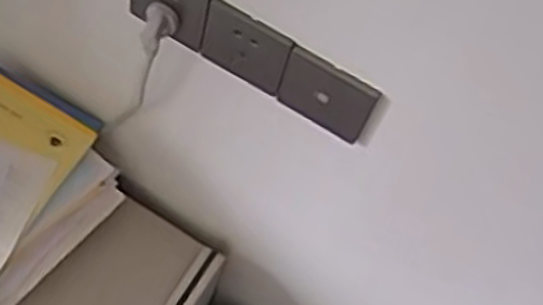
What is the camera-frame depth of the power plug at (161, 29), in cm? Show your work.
Opposite edges: (161, 2), (153, 55)
True size across the view ~ 5.1 cm
Size in the image = sqrt((161 - 153)**2 + (55 - 2)**2) = 54 px
Focal length ~ 850 px
Distance = focal length * true size / size in the image = 850 * 5.1 / 54 = 80.3 cm
